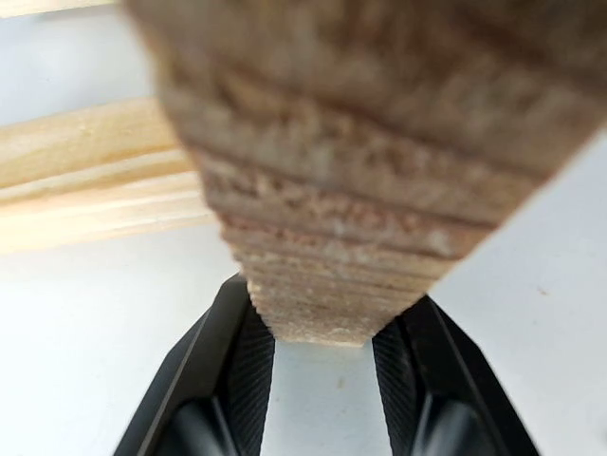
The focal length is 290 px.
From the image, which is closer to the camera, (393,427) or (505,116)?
(505,116)

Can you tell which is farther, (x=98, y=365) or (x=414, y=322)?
(x=98, y=365)

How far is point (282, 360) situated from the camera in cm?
8.9

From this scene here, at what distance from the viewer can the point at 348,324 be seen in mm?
72

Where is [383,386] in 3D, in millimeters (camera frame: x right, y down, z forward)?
(17, 33, 68)

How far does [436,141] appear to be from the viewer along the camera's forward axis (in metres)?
0.034

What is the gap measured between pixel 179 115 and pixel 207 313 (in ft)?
0.142

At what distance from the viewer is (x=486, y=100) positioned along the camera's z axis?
0.103 feet

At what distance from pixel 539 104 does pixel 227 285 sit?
0.211ft

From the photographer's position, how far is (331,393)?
3.37 inches

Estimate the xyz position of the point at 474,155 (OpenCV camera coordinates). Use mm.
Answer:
(20, -11, 35)

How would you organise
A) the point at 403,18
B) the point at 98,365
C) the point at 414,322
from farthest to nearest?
the point at 98,365
the point at 414,322
the point at 403,18

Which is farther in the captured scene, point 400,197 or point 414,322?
point 414,322

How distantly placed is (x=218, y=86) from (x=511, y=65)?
0.032 metres

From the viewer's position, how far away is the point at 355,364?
0.088 metres

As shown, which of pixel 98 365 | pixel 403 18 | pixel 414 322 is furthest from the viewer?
pixel 98 365

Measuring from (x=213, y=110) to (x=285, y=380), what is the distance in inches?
3.05

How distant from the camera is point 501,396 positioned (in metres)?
0.055

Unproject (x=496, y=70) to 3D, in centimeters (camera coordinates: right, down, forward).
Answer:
(1.9, -1.8, 3.0)

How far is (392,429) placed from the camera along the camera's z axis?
66 millimetres

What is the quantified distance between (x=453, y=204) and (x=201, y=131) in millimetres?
35

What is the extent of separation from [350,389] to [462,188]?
0.070 meters

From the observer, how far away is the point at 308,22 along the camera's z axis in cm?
2.9
